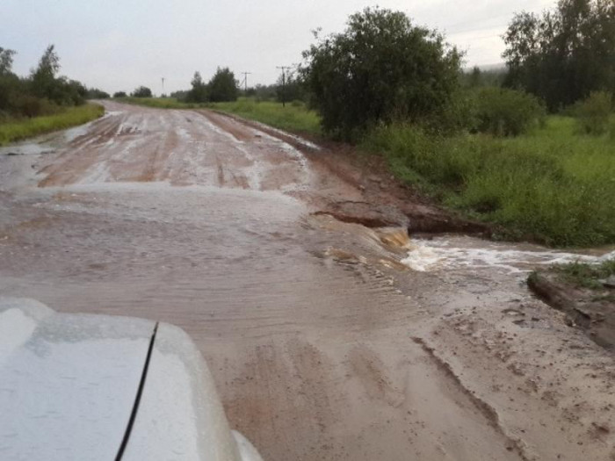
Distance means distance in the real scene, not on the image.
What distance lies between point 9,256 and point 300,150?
10.8 m

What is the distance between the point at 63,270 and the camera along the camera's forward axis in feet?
22.9

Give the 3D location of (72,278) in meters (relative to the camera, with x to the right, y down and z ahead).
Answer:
(-2.42, 0.50, 6.74)

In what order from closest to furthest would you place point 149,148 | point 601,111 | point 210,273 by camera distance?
point 210,273
point 149,148
point 601,111

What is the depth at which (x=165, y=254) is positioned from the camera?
25.0 feet

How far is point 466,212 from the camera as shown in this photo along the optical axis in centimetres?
1049

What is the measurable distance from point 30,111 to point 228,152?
72.6 ft

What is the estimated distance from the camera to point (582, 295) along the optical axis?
646cm

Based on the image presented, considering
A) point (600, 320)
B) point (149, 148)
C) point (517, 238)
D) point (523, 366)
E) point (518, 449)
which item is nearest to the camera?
point (518, 449)

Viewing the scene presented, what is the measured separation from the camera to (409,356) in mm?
5035

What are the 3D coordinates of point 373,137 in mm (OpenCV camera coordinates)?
(1741, -2444, 17156)

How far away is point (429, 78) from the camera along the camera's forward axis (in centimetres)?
1841

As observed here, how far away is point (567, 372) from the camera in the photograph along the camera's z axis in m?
4.74

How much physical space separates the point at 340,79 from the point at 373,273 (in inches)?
522

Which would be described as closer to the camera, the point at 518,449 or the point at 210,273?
the point at 518,449

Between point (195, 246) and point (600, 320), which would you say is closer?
point (600, 320)

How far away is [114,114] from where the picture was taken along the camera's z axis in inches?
1644

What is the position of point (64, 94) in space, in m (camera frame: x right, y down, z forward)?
(-18.60, -10.43, 50.06)

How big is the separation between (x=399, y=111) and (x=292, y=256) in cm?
1151

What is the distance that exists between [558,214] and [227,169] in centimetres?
685

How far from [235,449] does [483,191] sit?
9619mm

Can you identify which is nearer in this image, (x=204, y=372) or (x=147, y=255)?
(x=204, y=372)

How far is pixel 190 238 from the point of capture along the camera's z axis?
27.3 ft
